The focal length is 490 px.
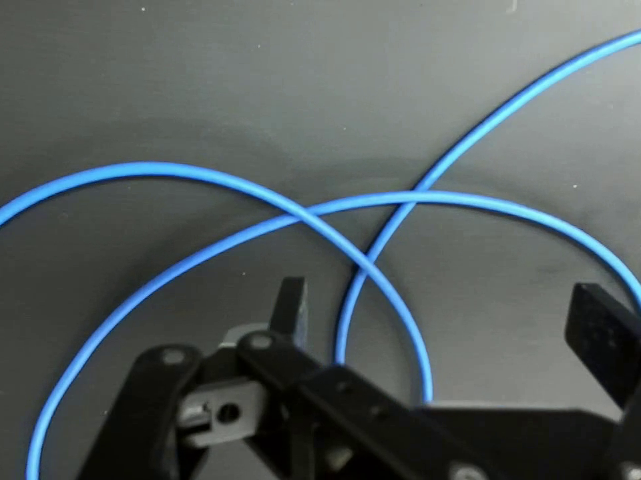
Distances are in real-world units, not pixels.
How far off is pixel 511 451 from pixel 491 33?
210 mm

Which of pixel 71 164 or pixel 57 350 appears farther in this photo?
pixel 57 350

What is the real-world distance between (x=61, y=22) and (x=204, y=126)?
0.07m

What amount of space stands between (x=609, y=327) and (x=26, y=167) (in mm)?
252

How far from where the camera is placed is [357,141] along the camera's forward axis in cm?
24.4

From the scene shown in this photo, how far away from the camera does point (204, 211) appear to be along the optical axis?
0.25 m

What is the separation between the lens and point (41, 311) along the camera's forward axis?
10.21 inches

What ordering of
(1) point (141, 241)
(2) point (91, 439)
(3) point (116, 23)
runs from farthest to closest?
1. (2) point (91, 439)
2. (1) point (141, 241)
3. (3) point (116, 23)

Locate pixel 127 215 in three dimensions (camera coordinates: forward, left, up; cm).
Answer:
(24.8, 9.5, 1.2)

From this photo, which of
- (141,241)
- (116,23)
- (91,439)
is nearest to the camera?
(116,23)

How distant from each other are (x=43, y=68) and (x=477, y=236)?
22.6 cm

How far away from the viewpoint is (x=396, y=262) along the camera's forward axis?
0.862 feet

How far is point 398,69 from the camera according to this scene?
0.776 feet

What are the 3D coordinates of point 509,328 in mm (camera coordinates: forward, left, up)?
(278, -110, -51)

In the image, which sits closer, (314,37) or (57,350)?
(314,37)

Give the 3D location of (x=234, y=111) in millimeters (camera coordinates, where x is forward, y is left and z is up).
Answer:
(238, 41, 62)

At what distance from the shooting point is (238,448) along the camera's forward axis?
288mm

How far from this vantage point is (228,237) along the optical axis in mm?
248

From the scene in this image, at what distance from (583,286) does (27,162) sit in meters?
0.24

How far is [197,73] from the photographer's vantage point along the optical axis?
0.23 metres

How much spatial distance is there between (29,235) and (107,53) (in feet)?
0.32

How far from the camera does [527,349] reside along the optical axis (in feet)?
0.92
